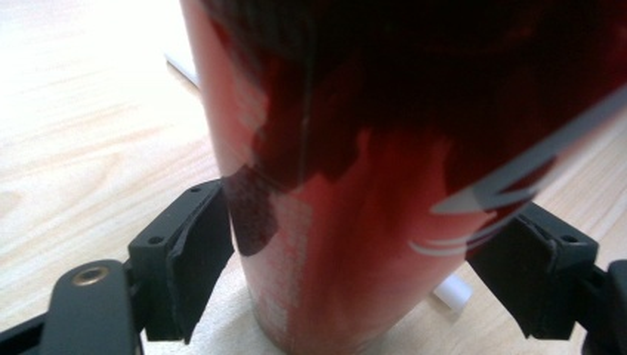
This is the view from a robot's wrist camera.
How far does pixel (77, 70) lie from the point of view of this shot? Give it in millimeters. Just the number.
205
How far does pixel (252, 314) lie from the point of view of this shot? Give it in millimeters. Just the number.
124
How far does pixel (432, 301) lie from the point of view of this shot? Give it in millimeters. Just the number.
132
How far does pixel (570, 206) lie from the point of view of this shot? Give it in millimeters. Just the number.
169
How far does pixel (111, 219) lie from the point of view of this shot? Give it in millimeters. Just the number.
143
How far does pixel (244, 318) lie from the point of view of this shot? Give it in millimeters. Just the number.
123
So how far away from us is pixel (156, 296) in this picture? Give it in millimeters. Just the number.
64
